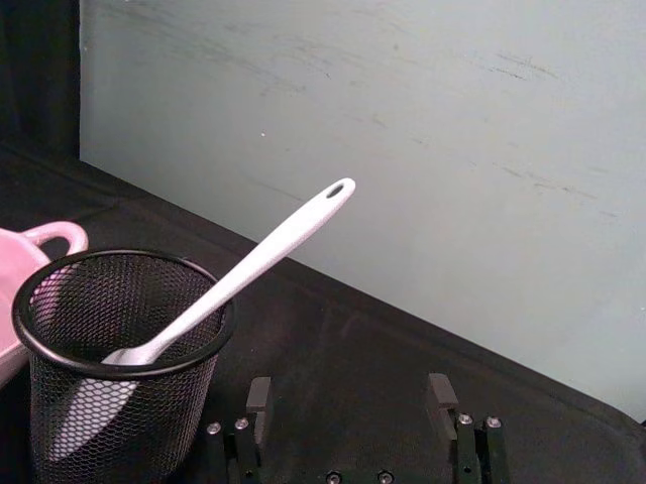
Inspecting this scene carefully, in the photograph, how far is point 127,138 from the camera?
83.7 cm

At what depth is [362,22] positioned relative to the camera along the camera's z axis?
62.2 centimetres

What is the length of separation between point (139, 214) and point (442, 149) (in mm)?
472

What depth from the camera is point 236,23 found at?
0.681 meters

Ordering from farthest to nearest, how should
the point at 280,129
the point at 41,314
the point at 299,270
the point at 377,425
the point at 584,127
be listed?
the point at 280,129
the point at 584,127
the point at 299,270
the point at 377,425
the point at 41,314

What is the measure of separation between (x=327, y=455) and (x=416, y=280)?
1.705ft

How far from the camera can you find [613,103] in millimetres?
562

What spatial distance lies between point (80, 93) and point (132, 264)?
2.662ft

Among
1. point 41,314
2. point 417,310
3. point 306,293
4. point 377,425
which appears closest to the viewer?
point 41,314

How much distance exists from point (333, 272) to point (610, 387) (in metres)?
0.545

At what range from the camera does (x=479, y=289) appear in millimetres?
721

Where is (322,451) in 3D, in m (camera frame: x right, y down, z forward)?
(0.000, 0.142, 0.268)

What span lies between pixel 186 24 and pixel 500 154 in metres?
0.591

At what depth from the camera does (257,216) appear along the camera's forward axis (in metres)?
0.806

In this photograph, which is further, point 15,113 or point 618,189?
point 15,113

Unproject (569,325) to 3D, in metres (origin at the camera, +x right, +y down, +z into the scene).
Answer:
(0.436, 0.145, 0.695)

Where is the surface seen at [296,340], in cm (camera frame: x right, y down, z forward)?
(-2.2, 8.4, 34.2)

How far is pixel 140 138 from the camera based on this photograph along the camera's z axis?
826 millimetres

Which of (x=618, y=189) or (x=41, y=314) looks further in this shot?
(x=618, y=189)

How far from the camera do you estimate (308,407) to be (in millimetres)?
292

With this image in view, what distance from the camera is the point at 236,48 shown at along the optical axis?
697mm

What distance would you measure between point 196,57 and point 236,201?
0.275m

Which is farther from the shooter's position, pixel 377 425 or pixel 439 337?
pixel 439 337
